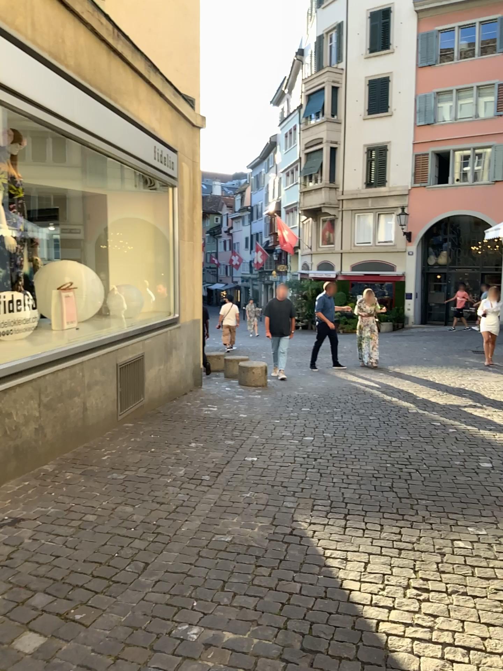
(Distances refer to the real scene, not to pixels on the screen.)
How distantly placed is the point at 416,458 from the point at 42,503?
2.96 meters

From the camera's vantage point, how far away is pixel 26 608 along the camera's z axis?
92.1 inches

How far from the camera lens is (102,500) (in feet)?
11.9

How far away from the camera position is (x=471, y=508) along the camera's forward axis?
3.67 metres

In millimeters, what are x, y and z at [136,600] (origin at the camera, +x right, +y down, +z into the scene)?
(-505, 1202, 2473)

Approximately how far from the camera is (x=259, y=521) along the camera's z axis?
340 cm

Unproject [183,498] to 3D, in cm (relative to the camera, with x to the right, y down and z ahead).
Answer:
(-45, 114, 376)

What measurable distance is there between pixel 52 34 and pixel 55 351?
2.47m

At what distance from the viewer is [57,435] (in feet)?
14.8

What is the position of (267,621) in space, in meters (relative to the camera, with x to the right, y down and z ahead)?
(0.07, 1.22, 2.34)

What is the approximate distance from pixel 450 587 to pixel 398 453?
2.23 meters

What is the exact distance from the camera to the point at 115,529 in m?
3.19

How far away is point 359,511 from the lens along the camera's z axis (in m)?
3.61

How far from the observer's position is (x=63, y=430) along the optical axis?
459cm

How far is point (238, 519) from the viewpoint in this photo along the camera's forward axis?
135 inches

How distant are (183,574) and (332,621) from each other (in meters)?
0.77
